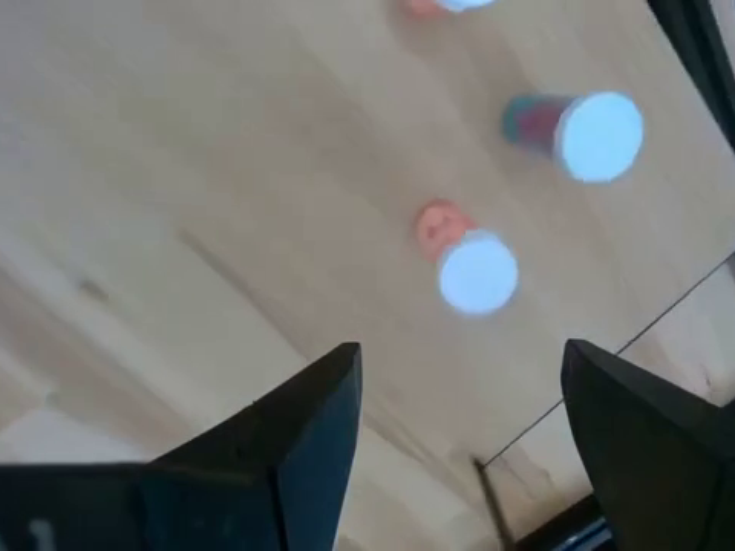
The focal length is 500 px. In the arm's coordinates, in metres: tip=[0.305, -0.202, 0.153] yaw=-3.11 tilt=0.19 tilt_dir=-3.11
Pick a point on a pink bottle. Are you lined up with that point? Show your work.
Pink bottle: pixel (476, 274)
Going straight down, the gripper lands at: (392, 229)
Offset right in the picture ≈ 0.019 m
Offset up in the picture ≈ 0.000 m
Picture right, in the arm's axes = (cos(yaw), sin(yaw)) = (cos(-3.11), sin(-3.11)) = (-1.000, -0.032)
Picture up, in the arm's axes = (-sin(yaw), cos(yaw)) = (0.032, -1.000)
Move = offset right × picture right + offset up × picture up = 0.019 × (-1.000, -0.032) + 0.000 × (0.032, -1.000) = (-0.019, -0.001) m
Goal = tip + move = (0.305, -0.202) + (-0.019, -0.001) = (0.286, -0.203) m
Distance to move = √((-0.019)² + (-0.001)²) = 0.019 m
Lined up (within 0.02 m)? 0.019 < 0.02, so yes
